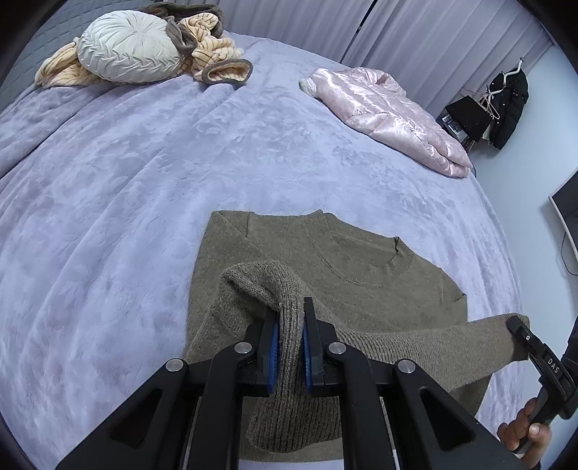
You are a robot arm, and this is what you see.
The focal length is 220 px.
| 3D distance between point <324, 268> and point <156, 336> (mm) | 204 |
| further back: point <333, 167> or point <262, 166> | point <333, 167> |
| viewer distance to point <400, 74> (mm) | 1093 |
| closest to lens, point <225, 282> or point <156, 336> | point <225, 282> |
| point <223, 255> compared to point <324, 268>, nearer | point <223, 255> |
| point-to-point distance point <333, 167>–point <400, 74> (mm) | 1494 |
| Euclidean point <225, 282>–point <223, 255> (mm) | 125 |
